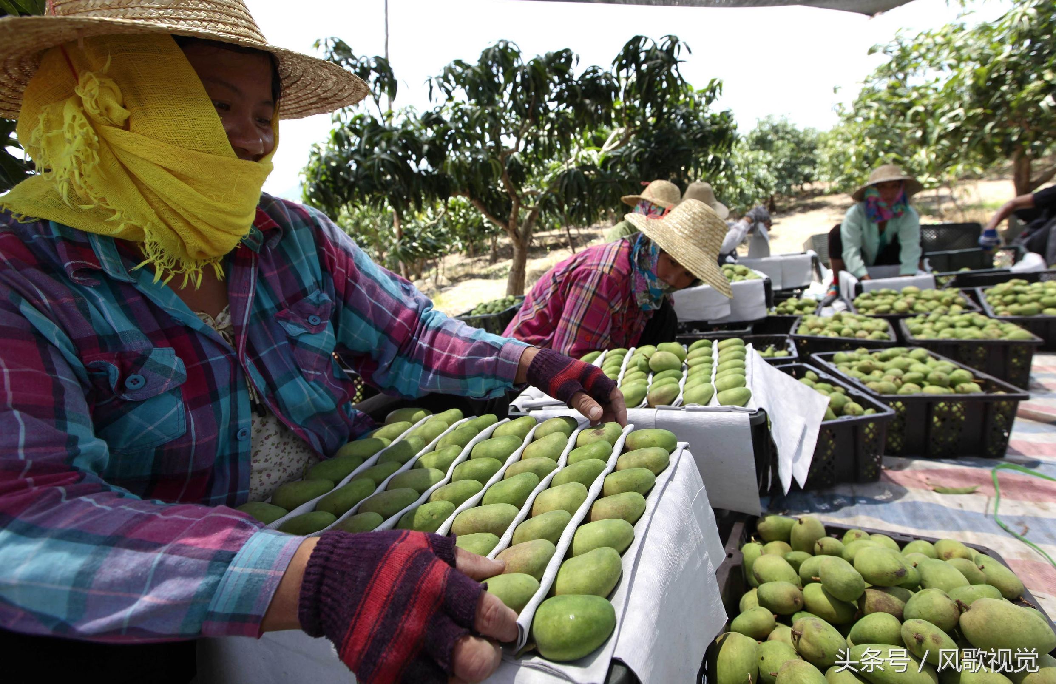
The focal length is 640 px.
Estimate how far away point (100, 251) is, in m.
0.846
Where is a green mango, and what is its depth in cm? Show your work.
Pixel: (572, 626)
Edges: (533, 639), (614, 611)
Size in pixels = sqrt((614 - 533)^2 + (639 - 611)^2) = 86 px
Actual size: about 9.4 cm
Depth = focal length * actual size / size in pixels = 640 * 9.4 / 86 = 70.0 cm
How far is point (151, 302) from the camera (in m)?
0.905
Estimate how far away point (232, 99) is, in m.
0.900
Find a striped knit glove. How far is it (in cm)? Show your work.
Pixel: (568, 378)
Edges: (528, 365), (611, 390)
Size in pixels = sqrt((611 - 528)^2 + (390 - 365)^2) = 87 px
Actual size: about 15.3 cm
Depth = focal length * actual size / size in pixels = 640 * 15.3 / 87 = 112.6 cm
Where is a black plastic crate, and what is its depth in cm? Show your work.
Pixel: (946, 417)
Edges: (811, 362), (1009, 427)
Size in pixels = sqrt((1009 - 811)^2 + (427 - 362)^2) = 208 px
Actual size: about 53.5 cm
Depth = focal length * actual size / size in pixels = 640 * 53.5 / 208 = 164.6 cm
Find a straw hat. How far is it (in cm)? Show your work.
Pixel: (690, 239)
Edges: (629, 213), (732, 291)
Size in pixels = sqrt((732 - 629)^2 + (291 - 213)^2) = 129 px
Actual size: about 32.7 cm
Depth = focal length * actual size / size in pixels = 640 * 32.7 / 129 = 162.2 cm
